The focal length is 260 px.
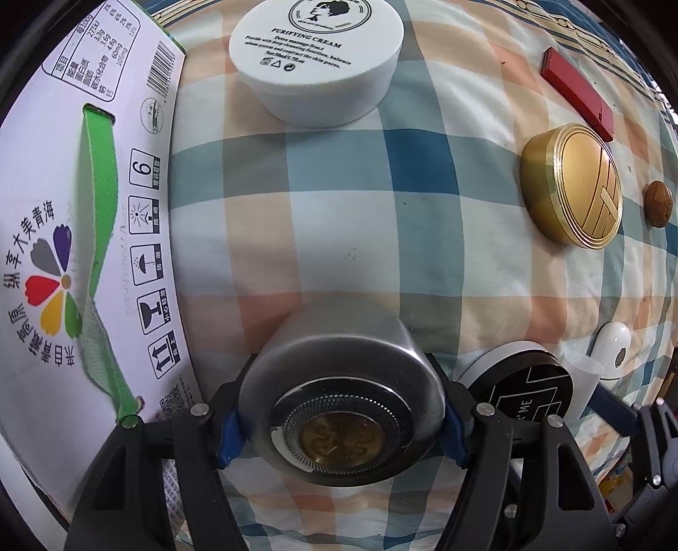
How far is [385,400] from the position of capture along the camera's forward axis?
0.074m

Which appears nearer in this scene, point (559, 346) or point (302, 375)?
point (302, 375)

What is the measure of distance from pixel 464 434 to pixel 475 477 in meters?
0.021

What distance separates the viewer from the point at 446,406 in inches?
3.13

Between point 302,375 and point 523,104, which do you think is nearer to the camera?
point 302,375

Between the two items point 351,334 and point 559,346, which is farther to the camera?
point 559,346

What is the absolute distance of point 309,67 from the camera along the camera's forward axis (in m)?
0.072

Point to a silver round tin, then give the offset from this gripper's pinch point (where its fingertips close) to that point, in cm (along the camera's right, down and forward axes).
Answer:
(339, 373), offset (0.0, -0.9, -5.5)

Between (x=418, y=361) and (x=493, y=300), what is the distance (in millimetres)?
98

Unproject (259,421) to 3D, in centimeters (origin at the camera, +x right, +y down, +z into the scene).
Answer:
(-2.8, 4.7, 7.8)

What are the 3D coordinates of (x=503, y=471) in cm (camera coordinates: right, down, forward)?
(4.2, 4.8, 4.4)

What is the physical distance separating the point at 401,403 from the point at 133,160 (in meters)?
0.157

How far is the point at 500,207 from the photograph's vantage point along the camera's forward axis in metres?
0.134

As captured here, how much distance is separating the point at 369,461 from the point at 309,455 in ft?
0.072

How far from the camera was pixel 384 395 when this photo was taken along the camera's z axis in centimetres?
7.4

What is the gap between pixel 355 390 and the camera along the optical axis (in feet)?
0.242

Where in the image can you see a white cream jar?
[315,59]

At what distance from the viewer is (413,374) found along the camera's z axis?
76mm

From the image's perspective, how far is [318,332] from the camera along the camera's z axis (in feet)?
0.258

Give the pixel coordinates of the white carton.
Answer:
(85, 211)
